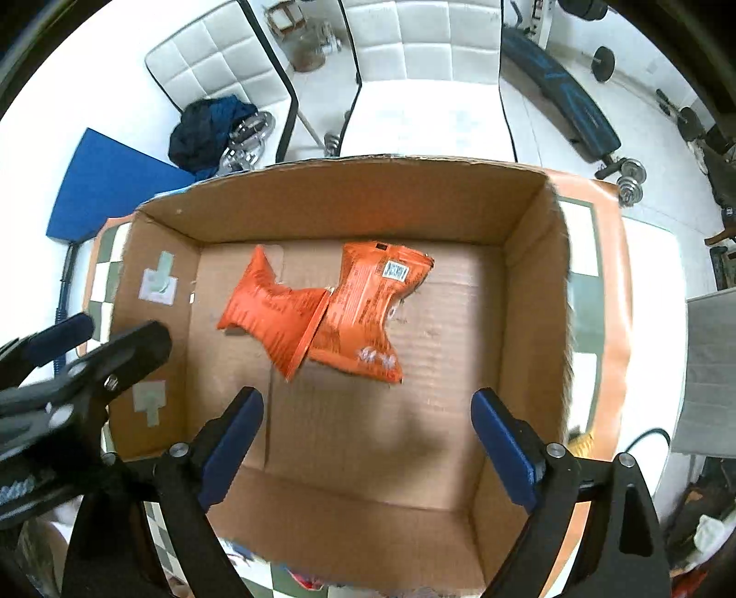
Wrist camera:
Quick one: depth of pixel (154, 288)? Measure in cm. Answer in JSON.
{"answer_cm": 22.8}
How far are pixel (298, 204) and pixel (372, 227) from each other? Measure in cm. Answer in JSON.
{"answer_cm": 6.3}
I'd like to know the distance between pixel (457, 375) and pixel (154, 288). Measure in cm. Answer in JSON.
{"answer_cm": 29.6}
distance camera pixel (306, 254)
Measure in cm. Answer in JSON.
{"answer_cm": 25.6}
